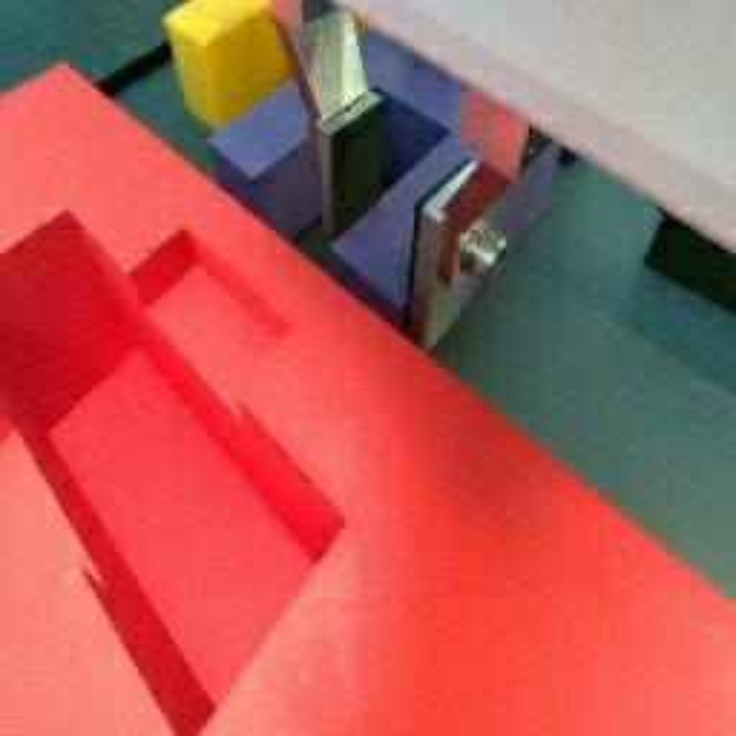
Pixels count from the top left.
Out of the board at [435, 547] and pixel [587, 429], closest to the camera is the board at [435, 547].
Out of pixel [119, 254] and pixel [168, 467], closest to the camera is pixel [119, 254].
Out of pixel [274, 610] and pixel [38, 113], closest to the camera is pixel [274, 610].
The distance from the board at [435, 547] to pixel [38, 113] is 6.3 inches.
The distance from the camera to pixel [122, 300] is 5.2 inches.
